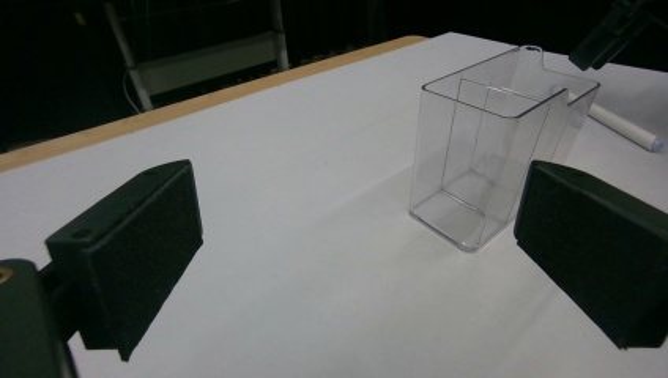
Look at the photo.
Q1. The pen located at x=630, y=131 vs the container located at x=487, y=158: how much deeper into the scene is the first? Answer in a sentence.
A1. It's 14cm farther away.

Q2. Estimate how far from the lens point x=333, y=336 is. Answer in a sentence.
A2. The depth is 19cm.

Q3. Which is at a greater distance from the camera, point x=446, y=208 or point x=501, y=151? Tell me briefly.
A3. Point x=446, y=208.

